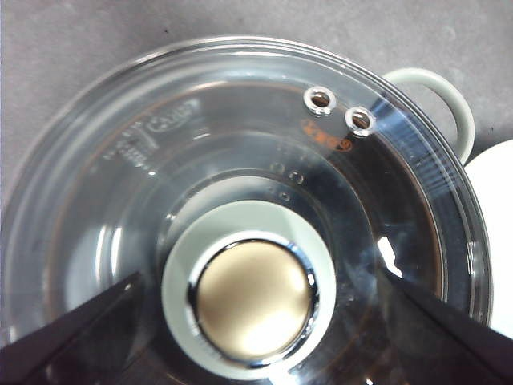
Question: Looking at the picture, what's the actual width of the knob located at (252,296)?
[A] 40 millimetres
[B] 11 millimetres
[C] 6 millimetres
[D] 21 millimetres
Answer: A

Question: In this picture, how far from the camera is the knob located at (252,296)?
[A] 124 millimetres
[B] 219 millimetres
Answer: A

